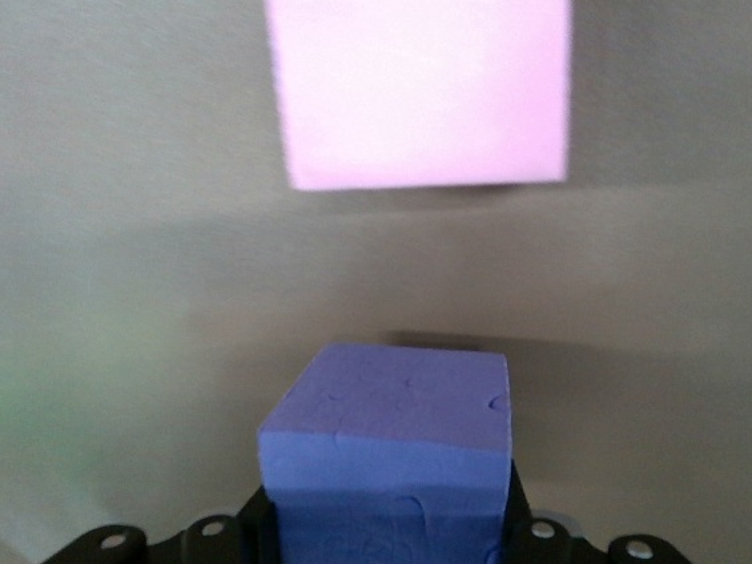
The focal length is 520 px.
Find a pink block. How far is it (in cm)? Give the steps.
Location: (418, 81)
Edges: (276, 83), (567, 83)
Size in pixels = 567 - 276 = 291 px
True size: about 6.2 cm
Distance = focal length * true size / size in pixels = 520 * 6.2 / 291 = 11.1 cm
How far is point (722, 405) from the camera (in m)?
0.190
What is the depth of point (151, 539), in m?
0.279
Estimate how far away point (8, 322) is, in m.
0.232
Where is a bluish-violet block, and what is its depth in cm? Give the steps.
Location: (386, 447)
Edges: (262, 479), (509, 479)
Size in pixels = 509 - 262 = 247 px
True size: about 5.7 cm
Distance = focal length * true size / size in pixels = 520 * 5.7 / 247 = 12.0 cm
